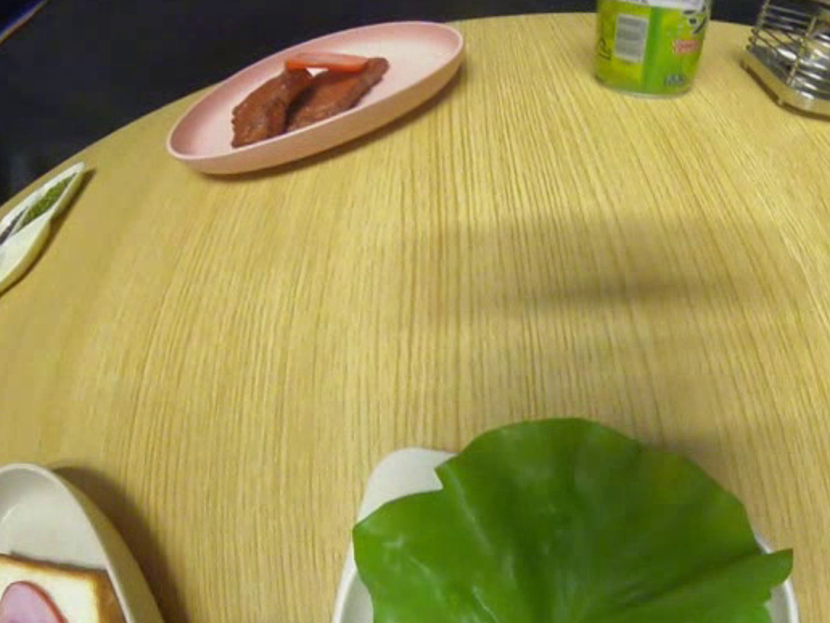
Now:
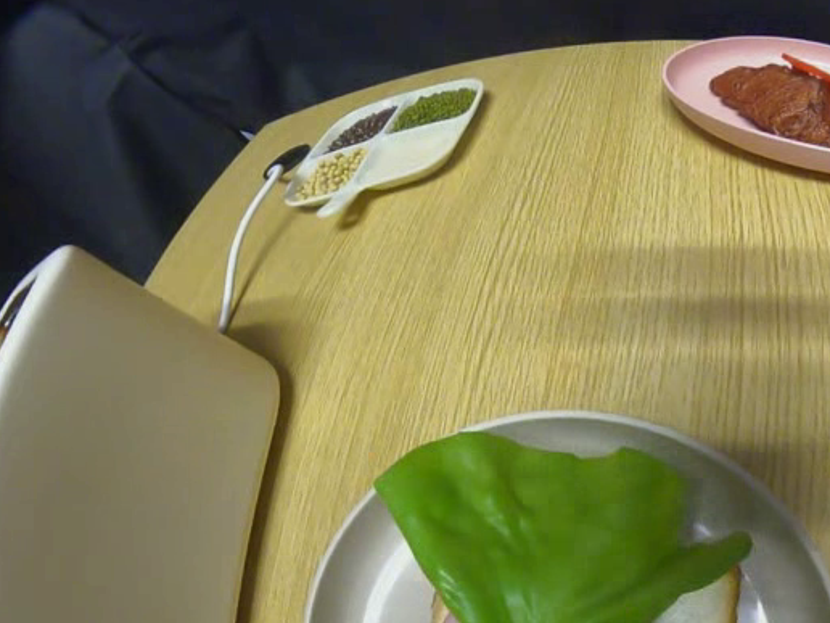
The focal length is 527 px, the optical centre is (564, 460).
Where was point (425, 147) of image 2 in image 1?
[25, 244]
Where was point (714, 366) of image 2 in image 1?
[126, 399]
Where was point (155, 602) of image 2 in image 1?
out of view
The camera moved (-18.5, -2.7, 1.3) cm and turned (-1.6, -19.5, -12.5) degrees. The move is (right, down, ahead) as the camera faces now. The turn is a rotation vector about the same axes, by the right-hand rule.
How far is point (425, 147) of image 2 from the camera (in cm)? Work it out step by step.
In image 1: (25, 244)
Lens distortion: too large to triangulate
Depth by eye ≈ 30.2 cm
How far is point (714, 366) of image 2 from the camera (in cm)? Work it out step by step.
In image 1: (126, 399)
Lens distortion: too large to triangulate
Depth by eye ≈ 22.0 cm
